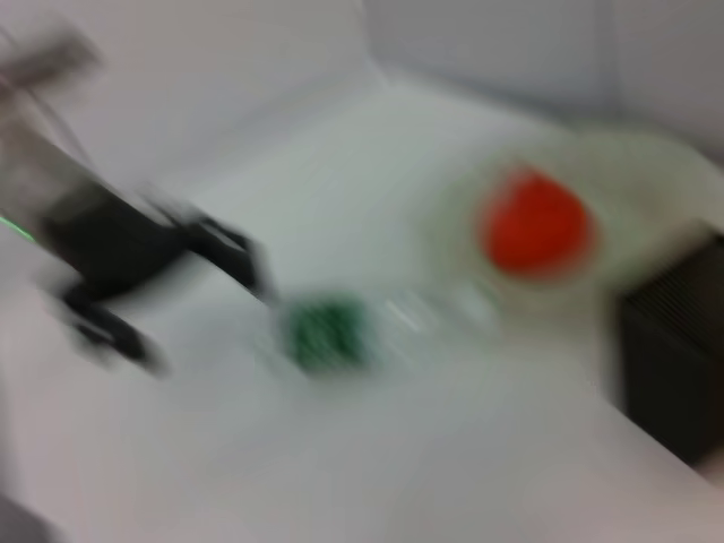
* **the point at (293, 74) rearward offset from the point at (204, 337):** 0.341 m
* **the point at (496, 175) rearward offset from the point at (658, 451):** 0.224 m
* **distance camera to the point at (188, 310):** 0.639 m
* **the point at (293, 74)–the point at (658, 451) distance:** 0.713 m
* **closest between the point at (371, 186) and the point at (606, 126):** The point at (606, 126)
